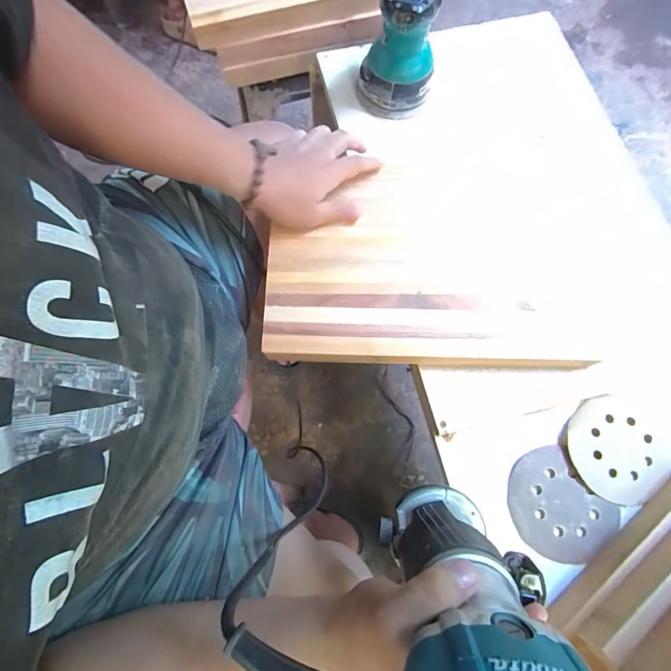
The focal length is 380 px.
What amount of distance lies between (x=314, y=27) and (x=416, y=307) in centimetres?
55.9

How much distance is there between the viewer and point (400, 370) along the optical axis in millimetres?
996

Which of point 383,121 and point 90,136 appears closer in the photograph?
point 90,136

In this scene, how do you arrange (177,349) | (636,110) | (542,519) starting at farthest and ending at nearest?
(636,110)
(542,519)
(177,349)

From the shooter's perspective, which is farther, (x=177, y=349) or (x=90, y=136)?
(x=90, y=136)

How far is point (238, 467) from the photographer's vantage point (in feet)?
1.360

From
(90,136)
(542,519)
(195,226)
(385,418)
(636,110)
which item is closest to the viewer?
(90,136)

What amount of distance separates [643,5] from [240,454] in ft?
6.930

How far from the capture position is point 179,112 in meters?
0.358

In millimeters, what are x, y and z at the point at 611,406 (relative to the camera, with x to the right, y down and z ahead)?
(323, 84, 436)

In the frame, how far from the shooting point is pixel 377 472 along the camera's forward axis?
90.3 cm

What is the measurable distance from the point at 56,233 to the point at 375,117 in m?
0.522

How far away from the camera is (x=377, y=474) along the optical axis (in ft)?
2.955

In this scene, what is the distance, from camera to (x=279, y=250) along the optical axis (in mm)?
452

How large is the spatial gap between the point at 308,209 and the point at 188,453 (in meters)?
0.287

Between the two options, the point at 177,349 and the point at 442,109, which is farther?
the point at 442,109

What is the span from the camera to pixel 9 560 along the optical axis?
16.6 centimetres

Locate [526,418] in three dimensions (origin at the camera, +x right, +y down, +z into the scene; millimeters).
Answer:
(224, 98, 438)

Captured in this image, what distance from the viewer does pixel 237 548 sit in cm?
34.8

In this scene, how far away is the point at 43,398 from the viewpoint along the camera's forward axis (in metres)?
0.199

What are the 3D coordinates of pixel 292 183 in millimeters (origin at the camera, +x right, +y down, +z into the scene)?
(-47, -165, 419)

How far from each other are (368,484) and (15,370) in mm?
815

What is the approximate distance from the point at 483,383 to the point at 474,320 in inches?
3.04
